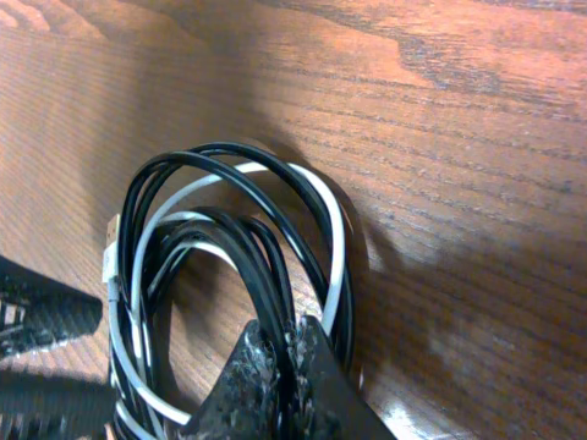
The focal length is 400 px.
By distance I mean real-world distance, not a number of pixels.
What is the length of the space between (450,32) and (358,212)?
5.1cm

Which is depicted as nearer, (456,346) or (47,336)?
(456,346)

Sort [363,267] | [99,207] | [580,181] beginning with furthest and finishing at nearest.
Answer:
[99,207] > [363,267] > [580,181]

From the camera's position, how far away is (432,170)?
102 mm

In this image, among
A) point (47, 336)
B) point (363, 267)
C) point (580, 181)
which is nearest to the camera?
point (580, 181)

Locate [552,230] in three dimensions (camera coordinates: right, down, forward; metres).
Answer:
(0.055, 0.002, 0.086)

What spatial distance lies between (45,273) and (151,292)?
0.369 feet

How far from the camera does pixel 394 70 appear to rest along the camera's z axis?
0.109 m

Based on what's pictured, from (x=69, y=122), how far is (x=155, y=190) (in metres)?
0.117

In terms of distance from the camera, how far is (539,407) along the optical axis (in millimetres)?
85

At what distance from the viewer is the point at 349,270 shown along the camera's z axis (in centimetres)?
10.7

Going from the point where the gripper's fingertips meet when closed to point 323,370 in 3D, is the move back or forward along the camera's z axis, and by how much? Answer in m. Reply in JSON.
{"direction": "back", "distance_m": 0.021}

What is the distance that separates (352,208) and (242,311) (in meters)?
0.052

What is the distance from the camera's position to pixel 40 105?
0.786 ft

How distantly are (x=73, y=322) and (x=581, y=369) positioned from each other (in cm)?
15.5

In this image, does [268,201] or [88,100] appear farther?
[88,100]

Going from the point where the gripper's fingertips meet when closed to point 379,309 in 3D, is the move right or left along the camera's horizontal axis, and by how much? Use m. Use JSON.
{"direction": "right", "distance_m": 0.028}

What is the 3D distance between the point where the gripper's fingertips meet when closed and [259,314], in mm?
12

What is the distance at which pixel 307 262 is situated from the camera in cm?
10.9

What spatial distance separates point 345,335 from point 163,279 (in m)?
0.077

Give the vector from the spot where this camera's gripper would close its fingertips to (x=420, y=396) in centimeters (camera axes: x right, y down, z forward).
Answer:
(3.6, 0.9, 0.4)

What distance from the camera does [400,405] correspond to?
101mm

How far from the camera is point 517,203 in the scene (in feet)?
0.297

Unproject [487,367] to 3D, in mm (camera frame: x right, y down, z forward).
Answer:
(44, 33, 91)

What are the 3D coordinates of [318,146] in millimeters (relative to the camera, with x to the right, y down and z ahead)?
(7, -22, 121)

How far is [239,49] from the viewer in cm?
14.4
